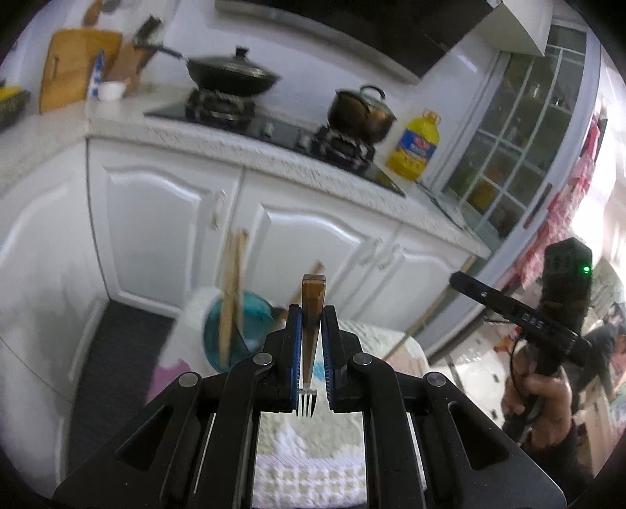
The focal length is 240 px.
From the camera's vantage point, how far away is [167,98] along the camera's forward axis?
25.12 inches

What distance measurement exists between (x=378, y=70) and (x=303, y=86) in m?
0.344

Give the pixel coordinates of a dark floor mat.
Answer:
(114, 371)

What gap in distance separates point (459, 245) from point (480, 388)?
4.428 ft

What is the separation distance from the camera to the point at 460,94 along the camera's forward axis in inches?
33.38

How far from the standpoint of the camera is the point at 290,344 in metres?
0.089

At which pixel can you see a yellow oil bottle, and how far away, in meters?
(412, 147), 0.910 meters

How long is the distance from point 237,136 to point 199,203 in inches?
7.38

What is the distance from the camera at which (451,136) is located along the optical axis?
3.302 feet

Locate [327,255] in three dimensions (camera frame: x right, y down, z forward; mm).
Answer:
(51, -1, 700)

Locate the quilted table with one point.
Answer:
(313, 470)

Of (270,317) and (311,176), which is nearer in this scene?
(270,317)

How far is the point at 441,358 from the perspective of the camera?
3.892ft

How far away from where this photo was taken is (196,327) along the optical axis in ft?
1.293

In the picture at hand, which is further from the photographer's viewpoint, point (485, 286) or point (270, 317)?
point (270, 317)

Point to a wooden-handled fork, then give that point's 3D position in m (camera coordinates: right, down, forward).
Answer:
[312,301], at (0.001, 0.022, 0.116)

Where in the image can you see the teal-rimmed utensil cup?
(238, 335)

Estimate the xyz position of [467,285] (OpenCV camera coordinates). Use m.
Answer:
(0.152, 0.028, 0.195)

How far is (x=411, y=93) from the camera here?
873mm

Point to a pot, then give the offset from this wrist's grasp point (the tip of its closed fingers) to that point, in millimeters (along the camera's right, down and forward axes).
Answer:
(360, 111), offset (154, -471, 495)

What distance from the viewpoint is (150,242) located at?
592mm

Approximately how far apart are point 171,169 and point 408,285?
84.3 cm

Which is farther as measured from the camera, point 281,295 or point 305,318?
point 281,295
